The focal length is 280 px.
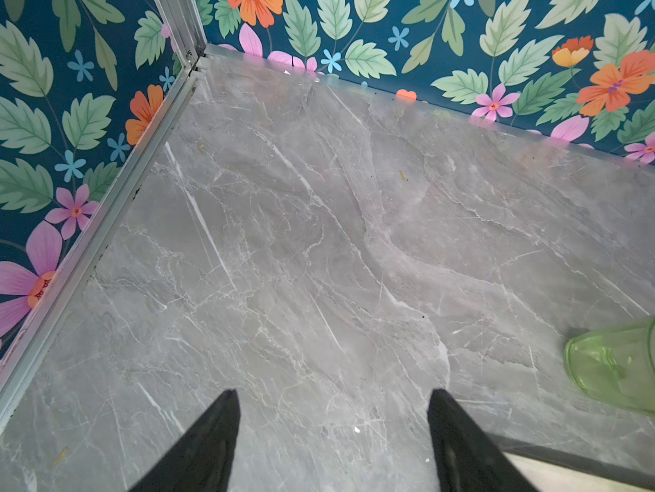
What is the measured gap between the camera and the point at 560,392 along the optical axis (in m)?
0.280

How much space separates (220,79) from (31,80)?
19.7 cm

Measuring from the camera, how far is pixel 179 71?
0.465 metres

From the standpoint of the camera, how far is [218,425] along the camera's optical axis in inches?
3.07

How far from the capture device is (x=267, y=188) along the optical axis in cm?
34.5

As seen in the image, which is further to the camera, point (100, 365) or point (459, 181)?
point (459, 181)

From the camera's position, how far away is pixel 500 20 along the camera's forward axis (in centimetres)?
32.9

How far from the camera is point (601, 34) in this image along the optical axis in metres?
0.314

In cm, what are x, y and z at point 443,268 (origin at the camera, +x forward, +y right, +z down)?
(32.2, 13.7, 2.5)

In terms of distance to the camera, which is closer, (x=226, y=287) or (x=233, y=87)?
(x=226, y=287)

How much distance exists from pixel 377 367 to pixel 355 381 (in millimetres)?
26

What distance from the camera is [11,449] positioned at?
0.789 ft

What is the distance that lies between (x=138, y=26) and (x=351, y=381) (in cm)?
49.2

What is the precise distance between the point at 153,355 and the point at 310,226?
199 mm

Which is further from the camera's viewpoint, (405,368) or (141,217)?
(141,217)

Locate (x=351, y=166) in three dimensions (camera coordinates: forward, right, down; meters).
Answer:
(0.365, 0.032, -0.098)

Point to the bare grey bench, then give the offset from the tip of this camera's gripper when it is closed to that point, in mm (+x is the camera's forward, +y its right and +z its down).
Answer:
[343, 255], offset (226, 15, -41)

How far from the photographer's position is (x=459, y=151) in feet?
1.265
